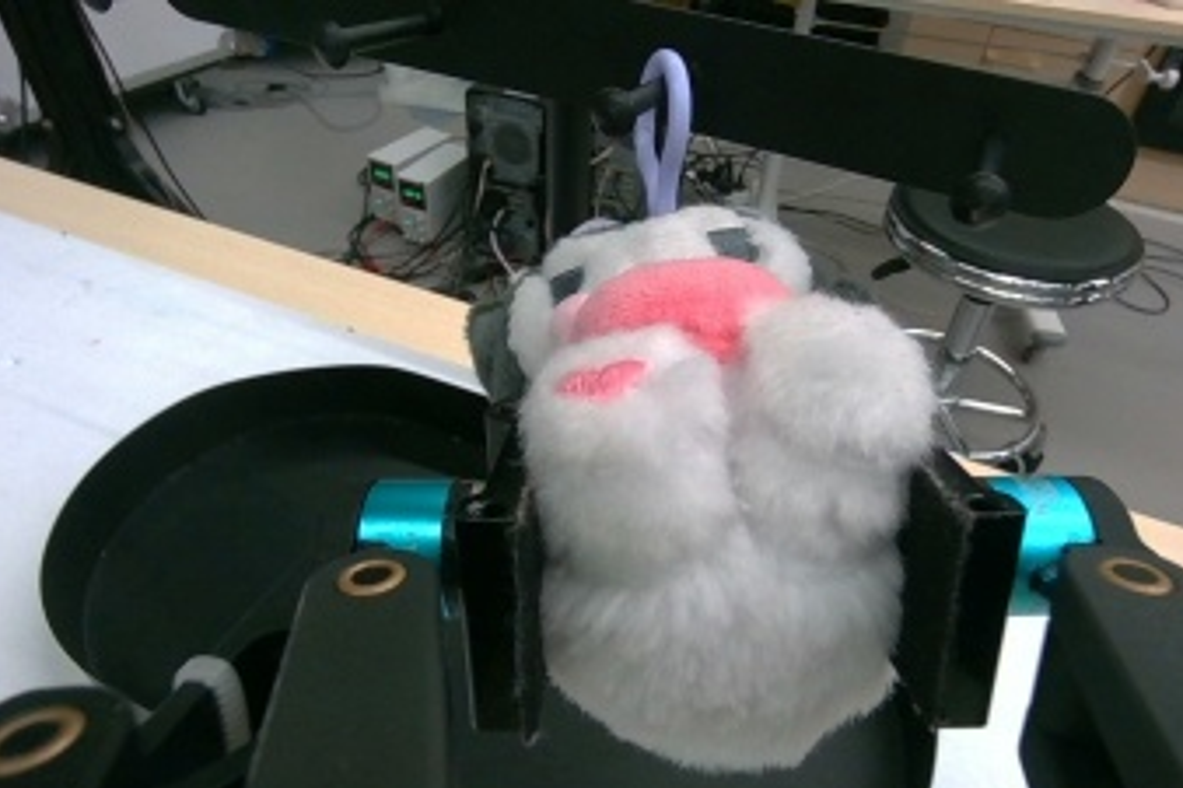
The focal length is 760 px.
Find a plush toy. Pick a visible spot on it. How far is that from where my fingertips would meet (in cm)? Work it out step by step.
Where the fingertips would meet: at (684, 463), depth ~ 11.2 cm
Plush toy: at (729, 401), depth ~ 8.6 cm
Forward = object depth - fingertip depth = 8.6 - 11.2 = -2.6 cm
Right of the fingertips ~ 0.3 cm
Down from the fingertips ~ -0.9 cm
Distance = sqrt(forward**2 + right**2 + down**2) = sqrt((-2.6)**2 + 0.3**2 + (-0.9)**2) = 2.8 cm
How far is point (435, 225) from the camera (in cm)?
165.9
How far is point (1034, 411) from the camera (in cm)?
120.1
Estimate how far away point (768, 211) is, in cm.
179.2
